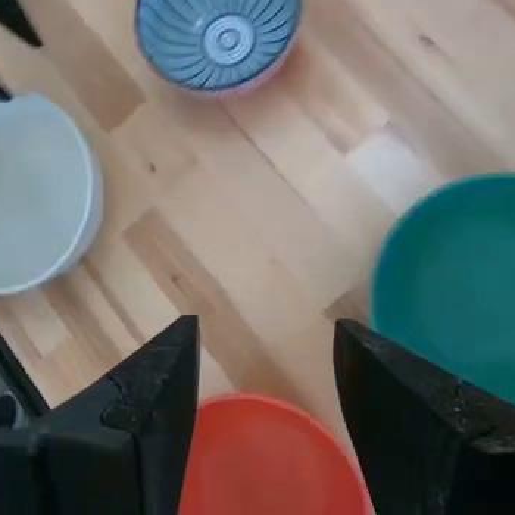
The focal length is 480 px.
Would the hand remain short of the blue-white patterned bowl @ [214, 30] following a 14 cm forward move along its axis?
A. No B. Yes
B
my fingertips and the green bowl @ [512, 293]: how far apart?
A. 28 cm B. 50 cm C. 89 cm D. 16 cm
A
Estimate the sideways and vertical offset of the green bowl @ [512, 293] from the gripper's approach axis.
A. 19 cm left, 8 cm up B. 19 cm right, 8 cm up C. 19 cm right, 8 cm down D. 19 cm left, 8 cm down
C
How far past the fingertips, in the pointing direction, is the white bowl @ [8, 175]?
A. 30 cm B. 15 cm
A
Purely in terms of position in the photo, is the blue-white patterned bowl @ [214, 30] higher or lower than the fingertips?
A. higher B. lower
A
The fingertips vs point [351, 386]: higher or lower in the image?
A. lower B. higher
B
